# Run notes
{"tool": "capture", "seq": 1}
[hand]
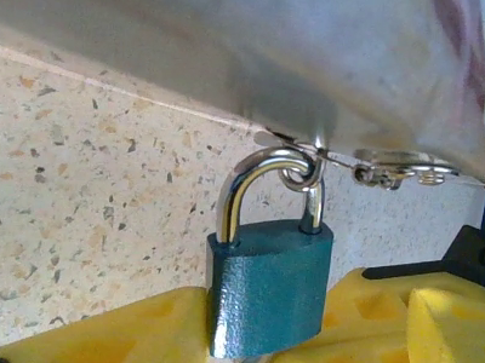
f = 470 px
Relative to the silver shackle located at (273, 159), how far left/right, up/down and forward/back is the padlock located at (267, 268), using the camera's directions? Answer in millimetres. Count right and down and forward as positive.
-1, +20, -4
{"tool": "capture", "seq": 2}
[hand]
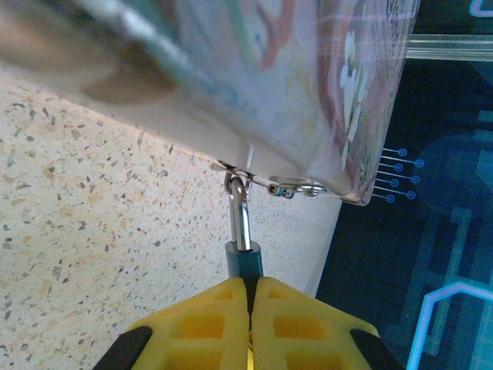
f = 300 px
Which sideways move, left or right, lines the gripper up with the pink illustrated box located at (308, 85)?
right
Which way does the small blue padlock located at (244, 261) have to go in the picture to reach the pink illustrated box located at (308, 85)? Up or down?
up
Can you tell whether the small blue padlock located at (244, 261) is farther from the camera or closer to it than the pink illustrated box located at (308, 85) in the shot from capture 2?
farther
